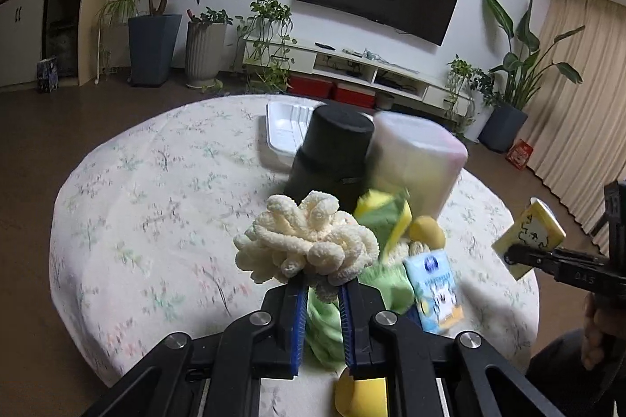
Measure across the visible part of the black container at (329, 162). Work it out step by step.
Actual span ≈ 7.3 cm
Edges: (299, 147), (364, 168)
Apparent span = sqrt((364 - 299)^2 + (168 - 147)^2) = 68 px
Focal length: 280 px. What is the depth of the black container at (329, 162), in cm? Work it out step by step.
Depth = focal length * actual span / apparent span = 280 * 7.3 / 68 = 30.1 cm
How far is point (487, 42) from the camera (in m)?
2.09
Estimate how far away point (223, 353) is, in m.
0.06
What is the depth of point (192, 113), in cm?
44.6
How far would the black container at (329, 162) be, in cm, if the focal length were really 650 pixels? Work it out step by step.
Depth = focal length * actual span / apparent span = 650 * 7.3 / 68 = 69.8 cm
